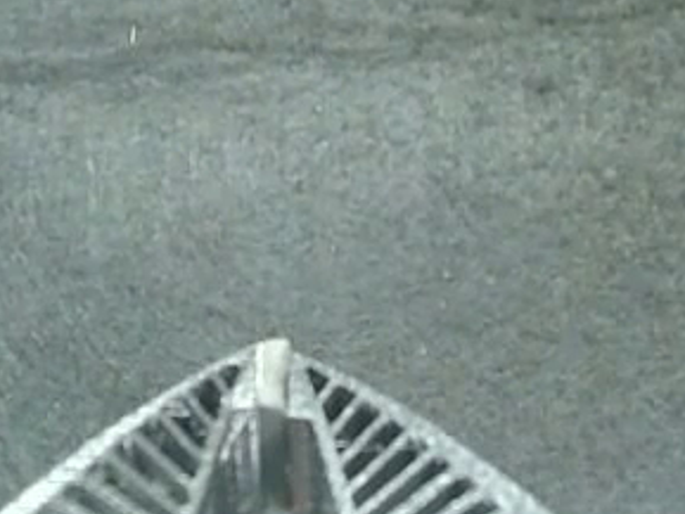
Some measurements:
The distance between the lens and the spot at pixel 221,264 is 20.7 cm.
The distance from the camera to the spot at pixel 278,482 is 12.5 cm.
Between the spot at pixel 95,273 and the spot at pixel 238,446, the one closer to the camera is the spot at pixel 238,446.
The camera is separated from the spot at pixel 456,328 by 19.5 cm.
